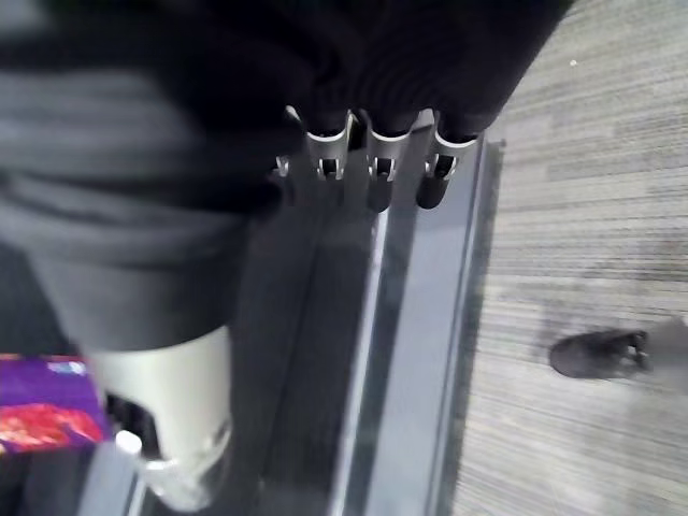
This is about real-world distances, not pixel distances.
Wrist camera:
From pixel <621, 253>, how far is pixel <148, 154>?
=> 63.1 cm
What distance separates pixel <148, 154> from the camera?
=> 7.7 cm
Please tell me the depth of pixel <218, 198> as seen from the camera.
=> 9.3 cm
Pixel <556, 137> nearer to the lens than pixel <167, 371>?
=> no
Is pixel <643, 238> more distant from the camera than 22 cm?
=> yes
